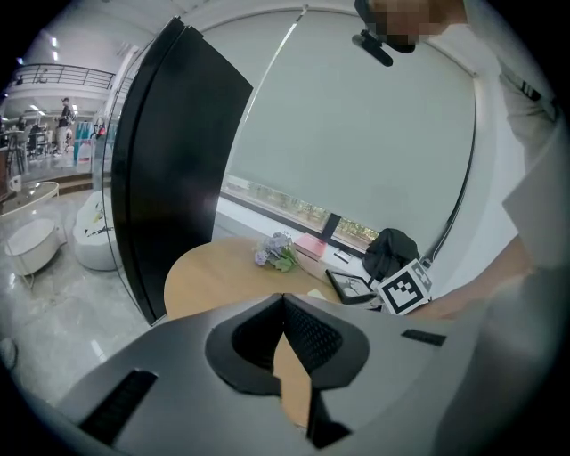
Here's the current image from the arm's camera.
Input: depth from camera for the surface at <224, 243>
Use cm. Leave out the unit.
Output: 44.9
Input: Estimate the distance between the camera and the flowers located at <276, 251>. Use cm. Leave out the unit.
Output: 41.5
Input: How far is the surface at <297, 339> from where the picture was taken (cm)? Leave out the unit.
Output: 8.3
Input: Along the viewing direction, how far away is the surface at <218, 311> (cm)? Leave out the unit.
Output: 7.3
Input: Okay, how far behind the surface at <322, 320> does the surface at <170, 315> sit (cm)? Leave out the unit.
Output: 11.2
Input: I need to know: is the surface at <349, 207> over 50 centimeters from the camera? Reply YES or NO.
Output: YES.
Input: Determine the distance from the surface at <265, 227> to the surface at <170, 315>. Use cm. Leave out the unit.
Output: 73.4
